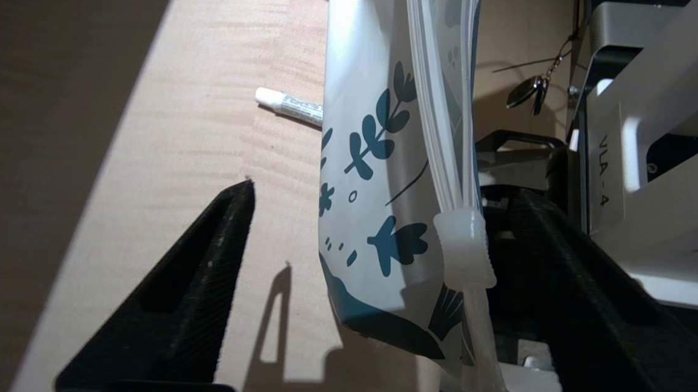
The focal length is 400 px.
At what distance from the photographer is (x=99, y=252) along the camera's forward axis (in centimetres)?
21.2

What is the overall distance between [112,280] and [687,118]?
1.374 feet

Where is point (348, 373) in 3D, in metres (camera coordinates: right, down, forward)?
(-0.001, 0.088, 0.194)

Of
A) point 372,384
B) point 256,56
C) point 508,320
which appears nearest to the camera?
point 372,384

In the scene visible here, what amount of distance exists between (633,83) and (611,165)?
65mm

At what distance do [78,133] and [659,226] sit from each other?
0.363 metres

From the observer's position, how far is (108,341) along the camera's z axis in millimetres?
68

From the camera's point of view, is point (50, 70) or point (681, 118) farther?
point (681, 118)

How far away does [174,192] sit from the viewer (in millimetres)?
225

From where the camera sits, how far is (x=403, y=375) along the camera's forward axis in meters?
0.196

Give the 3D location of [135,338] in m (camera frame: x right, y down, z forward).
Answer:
(-0.038, 0.025, 0.069)

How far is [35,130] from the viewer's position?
0.778 ft

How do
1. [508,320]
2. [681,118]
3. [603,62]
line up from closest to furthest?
[681,118]
[603,62]
[508,320]

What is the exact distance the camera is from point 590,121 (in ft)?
1.214

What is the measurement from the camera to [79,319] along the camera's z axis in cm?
20.0

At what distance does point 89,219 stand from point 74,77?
3.80 inches

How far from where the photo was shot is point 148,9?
0.881ft

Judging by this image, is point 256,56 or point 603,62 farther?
point 603,62

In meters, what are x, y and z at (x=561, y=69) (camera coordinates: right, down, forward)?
(0.238, -0.142, 0.451)

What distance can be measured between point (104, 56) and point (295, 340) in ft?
0.701

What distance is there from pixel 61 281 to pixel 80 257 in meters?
0.015

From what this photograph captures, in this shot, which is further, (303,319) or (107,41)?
(107,41)

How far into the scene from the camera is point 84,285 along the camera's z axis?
8.12 inches
